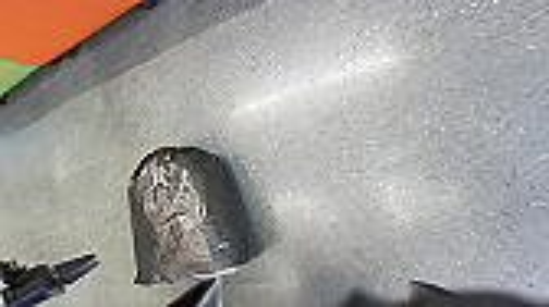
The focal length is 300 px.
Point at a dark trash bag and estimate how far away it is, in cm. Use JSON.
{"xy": [184, 204], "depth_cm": 65.8}
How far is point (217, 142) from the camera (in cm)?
83.8
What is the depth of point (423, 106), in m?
0.60
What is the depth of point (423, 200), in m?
0.60
